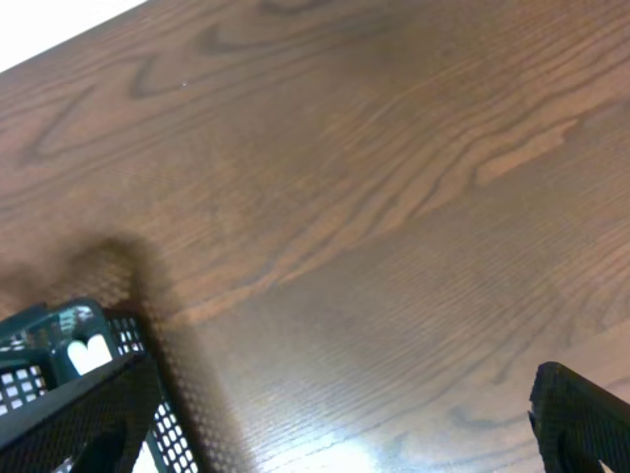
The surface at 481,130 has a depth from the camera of 16.7 in.
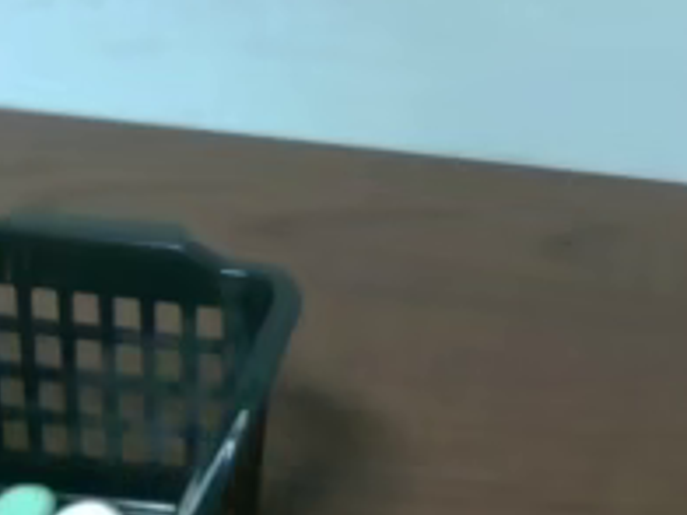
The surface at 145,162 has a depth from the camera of 24.1 in.
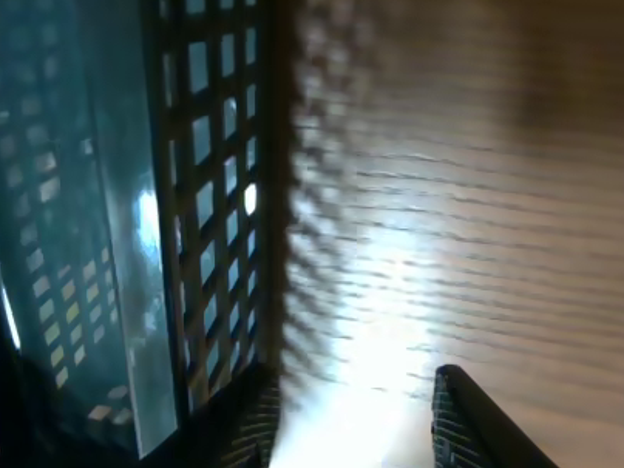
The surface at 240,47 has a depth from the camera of 4.5 in.
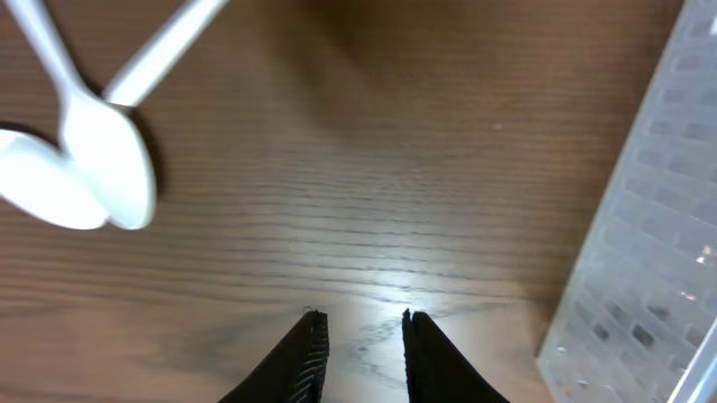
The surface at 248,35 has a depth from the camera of 6.4 in.
